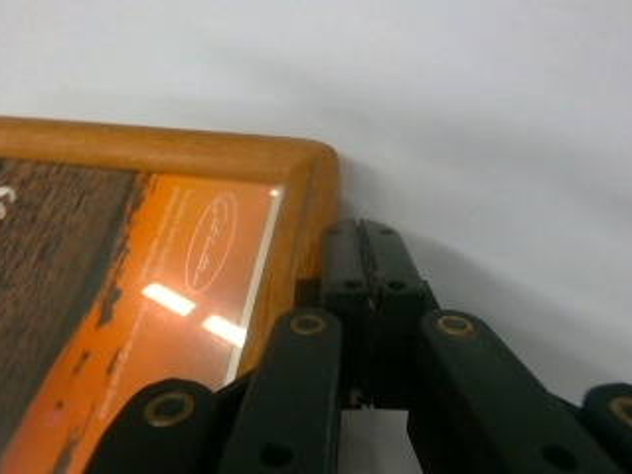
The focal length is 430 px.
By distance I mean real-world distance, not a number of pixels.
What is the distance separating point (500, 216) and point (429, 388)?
0.252 ft

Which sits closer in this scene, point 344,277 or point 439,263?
point 344,277

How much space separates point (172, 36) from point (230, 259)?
0.333 ft

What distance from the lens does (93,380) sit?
102 millimetres

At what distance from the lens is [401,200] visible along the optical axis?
0.13 metres

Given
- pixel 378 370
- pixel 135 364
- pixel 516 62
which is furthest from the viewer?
pixel 516 62

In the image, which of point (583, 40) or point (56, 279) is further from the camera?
point (583, 40)

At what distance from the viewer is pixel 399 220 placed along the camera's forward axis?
0.433 ft

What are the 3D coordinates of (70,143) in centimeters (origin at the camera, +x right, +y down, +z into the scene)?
(-7.7, -3.0, 13.4)

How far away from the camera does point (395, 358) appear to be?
3.09 inches

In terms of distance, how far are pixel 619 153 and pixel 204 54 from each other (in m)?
0.14

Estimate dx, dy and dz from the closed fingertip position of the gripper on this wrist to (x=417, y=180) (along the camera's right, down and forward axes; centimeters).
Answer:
(2.4, -2.4, 2.2)

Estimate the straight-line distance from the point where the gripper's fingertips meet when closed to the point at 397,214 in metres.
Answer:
0.03

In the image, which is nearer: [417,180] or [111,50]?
[417,180]

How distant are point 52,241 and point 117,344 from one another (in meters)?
0.04

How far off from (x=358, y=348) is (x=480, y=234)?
0.223 feet

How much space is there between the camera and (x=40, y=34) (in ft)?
0.55

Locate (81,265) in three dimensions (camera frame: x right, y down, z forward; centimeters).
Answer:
(-6.5, 0.8, 11.9)

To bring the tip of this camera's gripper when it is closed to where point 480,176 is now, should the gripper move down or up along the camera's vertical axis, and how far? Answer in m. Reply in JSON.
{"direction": "up", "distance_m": 0.025}

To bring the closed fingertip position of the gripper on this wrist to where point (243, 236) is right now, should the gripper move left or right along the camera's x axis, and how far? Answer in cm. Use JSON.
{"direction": "left", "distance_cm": 2.7}

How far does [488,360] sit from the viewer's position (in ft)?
0.21

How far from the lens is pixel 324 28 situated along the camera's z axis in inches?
6.10

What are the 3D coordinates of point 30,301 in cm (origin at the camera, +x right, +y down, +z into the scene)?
(-7.8, 1.7, 11.6)

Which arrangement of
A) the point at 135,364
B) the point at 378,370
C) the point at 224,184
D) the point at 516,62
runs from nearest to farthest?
the point at 378,370 → the point at 135,364 → the point at 224,184 → the point at 516,62

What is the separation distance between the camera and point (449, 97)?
142mm

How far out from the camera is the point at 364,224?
0.329 feet

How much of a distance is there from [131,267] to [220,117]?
62mm
